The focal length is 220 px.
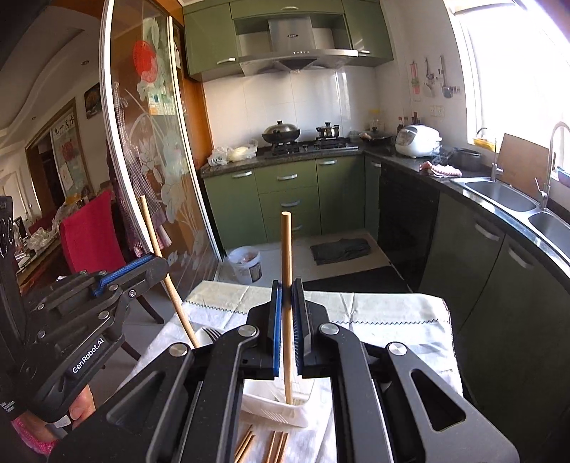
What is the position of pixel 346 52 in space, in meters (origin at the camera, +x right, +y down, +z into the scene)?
(0.482, -1.404, 1.198)

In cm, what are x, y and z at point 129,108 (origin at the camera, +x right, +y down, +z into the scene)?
(-68.4, -56.6, 67.3)

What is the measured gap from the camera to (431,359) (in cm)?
26.6

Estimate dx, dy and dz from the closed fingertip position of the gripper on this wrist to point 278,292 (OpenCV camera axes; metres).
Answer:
(-0.003, -0.007, -0.020)

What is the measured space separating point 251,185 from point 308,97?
1.048 metres

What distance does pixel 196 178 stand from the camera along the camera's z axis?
4.874 ft

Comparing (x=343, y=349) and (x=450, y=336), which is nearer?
(x=343, y=349)

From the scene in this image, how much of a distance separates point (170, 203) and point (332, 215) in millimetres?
1247

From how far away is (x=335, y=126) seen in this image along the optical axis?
5.699ft

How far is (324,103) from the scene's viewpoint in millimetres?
1796

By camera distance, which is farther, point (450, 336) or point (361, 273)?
point (361, 273)

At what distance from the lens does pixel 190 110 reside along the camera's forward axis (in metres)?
1.460

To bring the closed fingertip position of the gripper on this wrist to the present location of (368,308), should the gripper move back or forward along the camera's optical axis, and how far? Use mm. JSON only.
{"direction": "forward", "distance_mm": 274}

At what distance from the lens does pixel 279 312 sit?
0.096 metres

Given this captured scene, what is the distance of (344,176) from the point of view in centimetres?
162.7

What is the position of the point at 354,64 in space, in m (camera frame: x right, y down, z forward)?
(0.679, -1.637, 1.548)

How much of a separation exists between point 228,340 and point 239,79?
7.226ft

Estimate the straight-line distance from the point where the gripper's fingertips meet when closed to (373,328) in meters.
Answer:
0.315

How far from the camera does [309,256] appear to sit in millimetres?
1778

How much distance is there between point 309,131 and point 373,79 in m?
0.930

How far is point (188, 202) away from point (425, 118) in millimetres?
1887

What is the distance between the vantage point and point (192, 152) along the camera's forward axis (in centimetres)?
150.0

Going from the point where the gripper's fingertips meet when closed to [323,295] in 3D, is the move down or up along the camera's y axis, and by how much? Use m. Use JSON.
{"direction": "down", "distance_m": 0.093}

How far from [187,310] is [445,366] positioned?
550 mm

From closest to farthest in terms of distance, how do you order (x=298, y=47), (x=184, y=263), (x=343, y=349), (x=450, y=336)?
(x=343, y=349) < (x=450, y=336) < (x=184, y=263) < (x=298, y=47)

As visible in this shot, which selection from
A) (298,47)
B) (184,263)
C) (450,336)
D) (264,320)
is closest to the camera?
(264,320)

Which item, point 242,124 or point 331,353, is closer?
point 331,353
